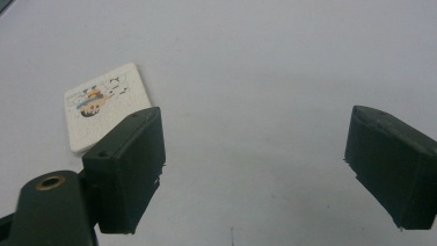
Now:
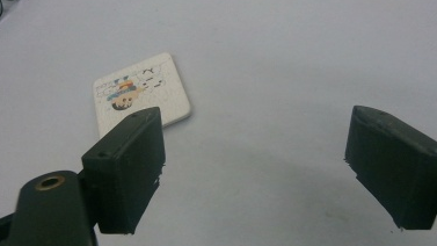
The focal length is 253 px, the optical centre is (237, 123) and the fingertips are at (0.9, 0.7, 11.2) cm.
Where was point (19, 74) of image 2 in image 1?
out of view
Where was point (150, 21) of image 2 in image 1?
[117, 35]
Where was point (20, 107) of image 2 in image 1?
out of view
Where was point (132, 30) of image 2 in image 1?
[101, 44]
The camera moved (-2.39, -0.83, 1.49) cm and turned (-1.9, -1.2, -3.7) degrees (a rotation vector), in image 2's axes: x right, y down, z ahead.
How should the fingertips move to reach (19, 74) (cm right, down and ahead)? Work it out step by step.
Same point in image 1: out of view, so can't triangulate
Depth by eye ≈ 19.3 cm
Right of the camera ≈ -16.8 cm
Down from the camera ≈ -3.8 cm
From the fingertips = (right, down, depth) - fingertips = (-16.8, -3.8, 19.3) - (0.9, 0.7, 11.2) = (-17.7, -4.5, 8.1) cm
Would closing now pinch that exact spot? no
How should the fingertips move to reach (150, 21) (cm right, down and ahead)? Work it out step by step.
Same point in image 1: (117, 35)
Lens distortion: small
With the camera's turn undone = (117, 35) rotated by (1.9, 1.2, 3.7) degrees = (128, 19)
Shift in x = 128 - 150 = -22 px
Pixels from centre = 128 - 237 = -109 px
Depth = (focal length × move right - pixels from centre × move ahead) / shift = (253 × (-2.39) - (-109) × 1.49) / (-22) = (-604.67 - (-162.41)) / (-22) = -442.26 / (-22) = 20.1 cm
Right of the camera = (x - centre x) × depth / focal length = (150 - 237) × 20.1 / 253 = -6.9 cm
Down from the camera = (y - centre y) × depth / focal length = (21 - 123) × 20.1 / 253 = -8.1 cm
From the fingertips = (right, down, depth) - fingertips = (-6.9, -8.1, 20.1) - (0.9, 0.7, 11.2) = (-7.8, -8.8, 8.9) cm
Would closing now pinch that exact spot? no
